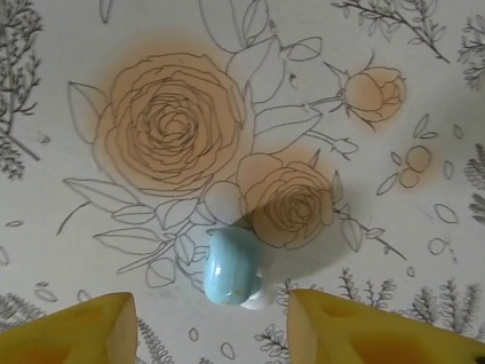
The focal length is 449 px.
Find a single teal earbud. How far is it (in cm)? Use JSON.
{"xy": [230, 265], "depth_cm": 11.5}
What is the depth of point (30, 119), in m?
0.108
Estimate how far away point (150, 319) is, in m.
0.129
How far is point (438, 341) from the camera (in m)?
0.068
